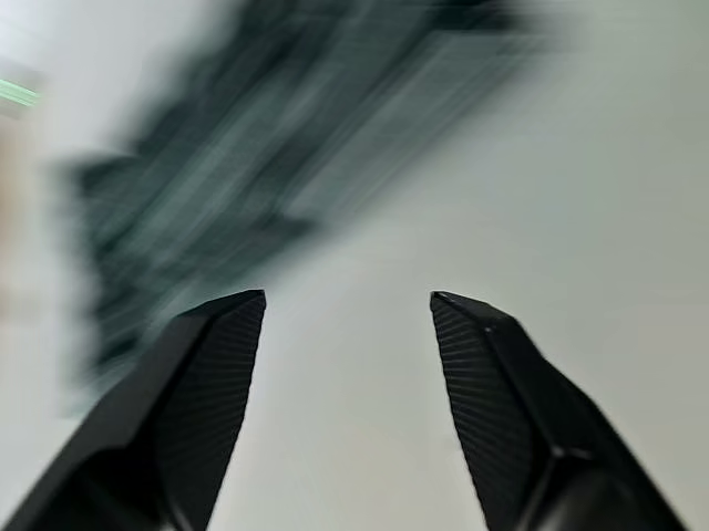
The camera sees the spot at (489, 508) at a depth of 67 mm.
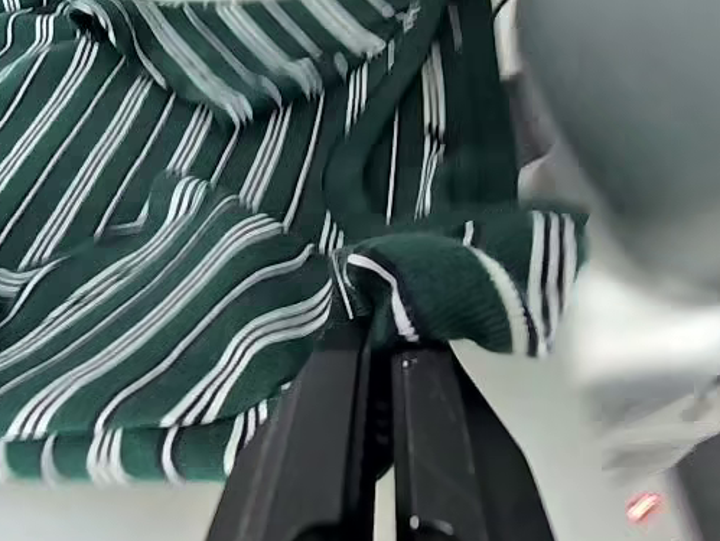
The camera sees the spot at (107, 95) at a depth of 237 mm.
